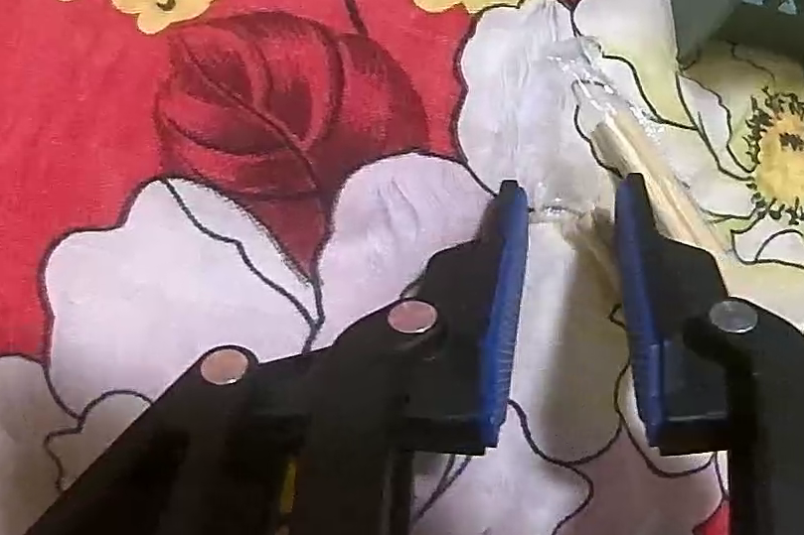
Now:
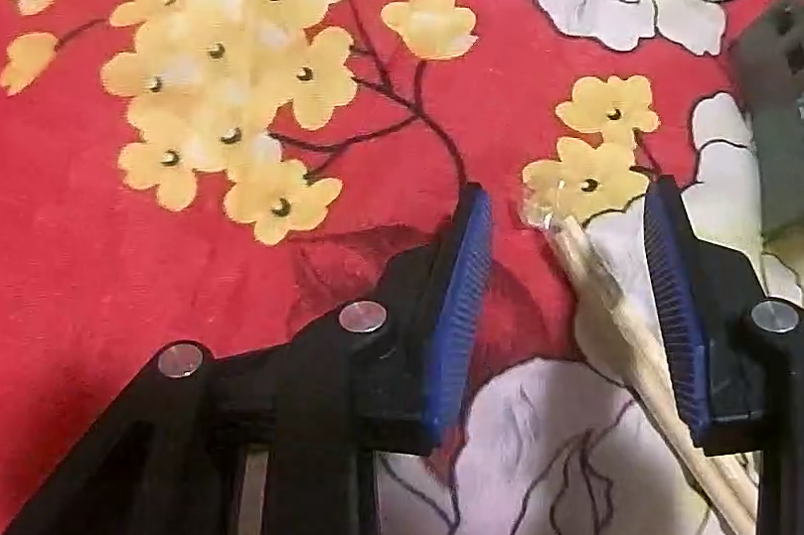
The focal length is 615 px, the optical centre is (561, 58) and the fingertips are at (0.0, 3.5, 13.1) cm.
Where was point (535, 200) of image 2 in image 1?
out of view
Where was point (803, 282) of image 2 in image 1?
[727, 103]
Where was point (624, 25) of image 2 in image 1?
out of view
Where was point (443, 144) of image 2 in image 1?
out of view
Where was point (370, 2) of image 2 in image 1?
out of view
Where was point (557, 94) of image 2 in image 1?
out of view
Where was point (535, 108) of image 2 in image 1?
out of view
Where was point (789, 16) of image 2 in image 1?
out of view
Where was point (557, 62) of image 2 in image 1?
out of view
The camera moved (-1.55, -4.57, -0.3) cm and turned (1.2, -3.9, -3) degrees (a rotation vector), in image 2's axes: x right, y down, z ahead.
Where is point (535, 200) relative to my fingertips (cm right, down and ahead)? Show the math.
Match in image 1: out of view, so can't triangulate
Estimated depth ~ 13.9 cm
Right of the camera = (x - centre x) * depth / focal length = (535 - 561) * 13.9 / 615 = -0.6 cm
Down from the camera = (y - centre y) * depth / focal length = (200 - 58) * 13.9 / 615 = 3.2 cm
From the fingertips = (right, down, depth) - fingertips = (-0.6, 3.2, 13.9) - (0.0, 3.5, 13.1) = (-0.6, -0.3, 0.8) cm
Between the fingers? maybe
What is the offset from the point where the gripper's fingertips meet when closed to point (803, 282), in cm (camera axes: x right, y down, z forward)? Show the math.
Match in image 1: (727, 103)
Lens distortion: too large to triangulate
Estimated depth ~ 15.7 cm
Right of the camera ~ 6.9 cm
Down from the camera ~ 6.4 cm
From the fingertips = (right, down, depth) - fingertips = (6.9, 6.4, 15.7) - (0.0, 3.5, 13.1) = (6.9, 2.9, 2.6) cm
Between the fingers? no
